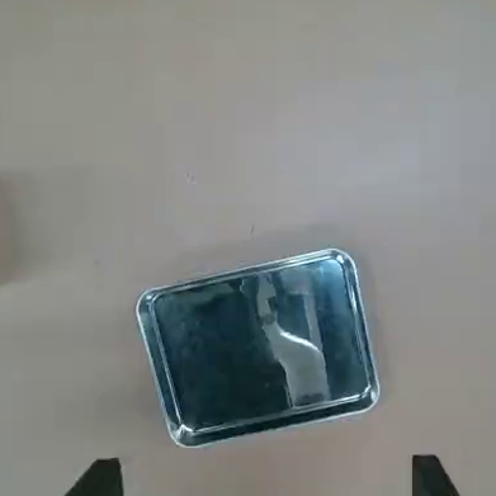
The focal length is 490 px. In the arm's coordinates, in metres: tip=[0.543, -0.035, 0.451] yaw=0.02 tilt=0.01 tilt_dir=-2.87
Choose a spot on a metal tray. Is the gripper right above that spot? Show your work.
Metal tray: at (259, 348)
Spot straight below the gripper: (295, 290)
Error right in the image: about -0.044 m
Error up in the image: about -0.071 m
Image right, in the arm's axes = (cos(yaw), sin(yaw)) = (cos(0.02), sin(0.02)) = (1.000, 0.020)
Image up, in the arm's axes = (-sin(yaw), cos(yaw)) = (-0.020, 1.000)
Move = error right * image right + error up * image up = -0.044 * (1.000, 0.020) + (-0.071) * (-0.020, 1.000) = (-0.043, -0.072) m
Target = tip + move = (0.543, -0.035) + (-0.043, -0.072) = (0.500, -0.107) m
Distance to move = sqrt((-0.043)^2 + (-0.072)^2) = 0.084 m
Lined up (within 0.02 m)? 0.084 >= 0.02, so no
